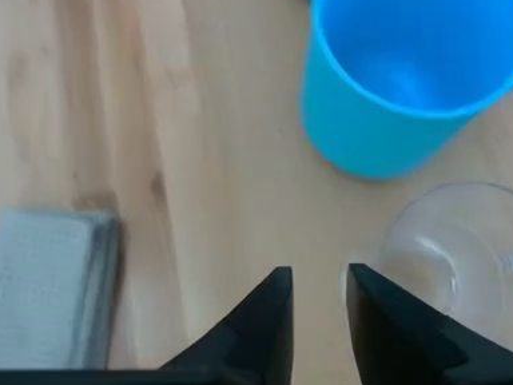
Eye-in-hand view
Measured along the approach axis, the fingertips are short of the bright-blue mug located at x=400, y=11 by 12.9 cm.
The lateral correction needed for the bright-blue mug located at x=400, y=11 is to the right.
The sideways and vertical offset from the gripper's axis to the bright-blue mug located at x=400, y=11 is 4.7 cm to the right and 7.4 cm up.
